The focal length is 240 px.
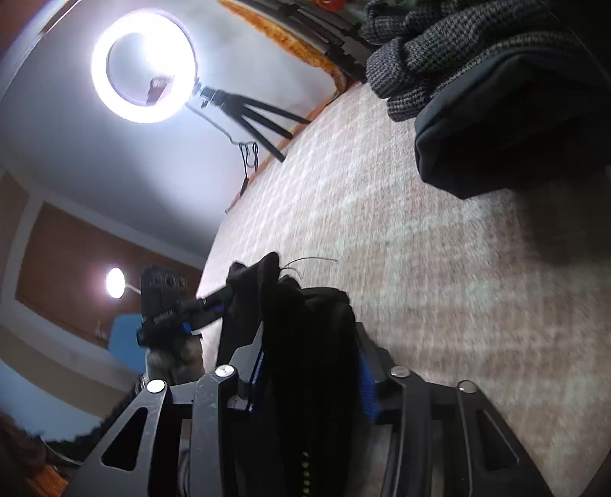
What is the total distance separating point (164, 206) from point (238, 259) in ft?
2.864

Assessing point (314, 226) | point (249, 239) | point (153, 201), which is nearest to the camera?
point (314, 226)

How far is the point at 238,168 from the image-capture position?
630 mm

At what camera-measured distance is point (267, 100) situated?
391mm

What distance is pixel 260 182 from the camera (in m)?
0.470

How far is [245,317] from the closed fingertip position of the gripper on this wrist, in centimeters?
12.0

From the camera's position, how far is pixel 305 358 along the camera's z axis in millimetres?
103

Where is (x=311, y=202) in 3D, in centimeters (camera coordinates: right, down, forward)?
(0.4, -6.1, 23.0)

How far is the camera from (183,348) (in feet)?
0.890

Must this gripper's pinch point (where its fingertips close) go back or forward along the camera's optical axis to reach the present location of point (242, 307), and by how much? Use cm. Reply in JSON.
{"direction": "forward", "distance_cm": 10.7}

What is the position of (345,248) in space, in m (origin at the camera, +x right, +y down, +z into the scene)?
(0.026, -0.010, 0.161)

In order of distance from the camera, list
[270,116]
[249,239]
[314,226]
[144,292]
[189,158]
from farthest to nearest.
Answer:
[189,158] → [270,116] → [249,239] → [144,292] → [314,226]

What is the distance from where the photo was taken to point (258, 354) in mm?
92

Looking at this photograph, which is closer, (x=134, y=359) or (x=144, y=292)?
(x=144, y=292)

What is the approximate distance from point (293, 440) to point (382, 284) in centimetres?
9.4

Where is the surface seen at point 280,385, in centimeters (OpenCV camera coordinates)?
(-1.2, 5.5, 9.5)

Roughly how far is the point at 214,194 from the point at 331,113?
634 millimetres

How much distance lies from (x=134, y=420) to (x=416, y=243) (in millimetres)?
143

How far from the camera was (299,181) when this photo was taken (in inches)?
11.03

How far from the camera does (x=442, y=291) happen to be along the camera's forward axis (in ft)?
0.302

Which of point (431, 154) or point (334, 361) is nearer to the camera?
point (431, 154)

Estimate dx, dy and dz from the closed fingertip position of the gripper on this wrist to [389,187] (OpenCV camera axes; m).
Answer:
(0.053, -0.086, 0.013)

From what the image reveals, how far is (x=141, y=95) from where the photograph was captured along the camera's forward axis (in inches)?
11.97

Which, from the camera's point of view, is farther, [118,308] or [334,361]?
[118,308]

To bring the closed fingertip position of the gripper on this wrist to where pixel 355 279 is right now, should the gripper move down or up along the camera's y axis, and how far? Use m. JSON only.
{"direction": "up", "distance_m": 0.027}

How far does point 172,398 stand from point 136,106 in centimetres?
54.2

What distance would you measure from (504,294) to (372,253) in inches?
3.22
